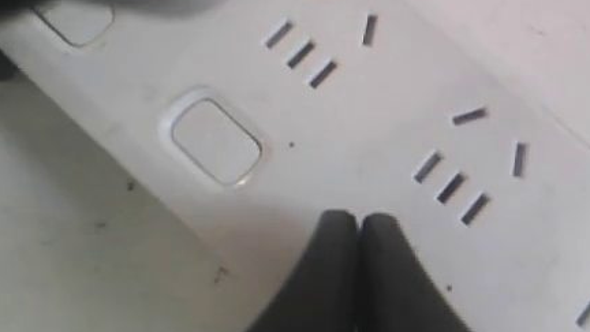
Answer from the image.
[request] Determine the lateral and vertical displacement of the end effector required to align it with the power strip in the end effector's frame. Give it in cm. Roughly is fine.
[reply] 0 right, 2 up
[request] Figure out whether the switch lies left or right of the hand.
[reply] left
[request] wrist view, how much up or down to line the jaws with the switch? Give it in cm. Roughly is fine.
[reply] 2 up
